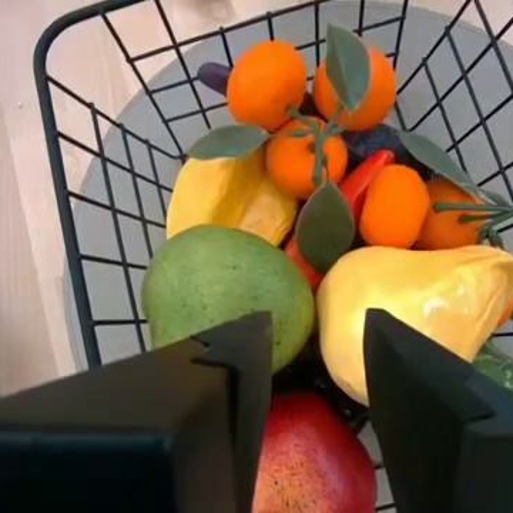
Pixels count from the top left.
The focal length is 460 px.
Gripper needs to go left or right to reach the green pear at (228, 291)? Left.
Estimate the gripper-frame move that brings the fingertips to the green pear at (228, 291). Left by 28 mm, down by 22 mm, forward by 72 mm.
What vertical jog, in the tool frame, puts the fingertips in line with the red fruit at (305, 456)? Down by 85 mm.
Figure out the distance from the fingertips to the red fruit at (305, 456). approx 99 mm
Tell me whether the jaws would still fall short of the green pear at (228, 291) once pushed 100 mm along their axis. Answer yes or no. No
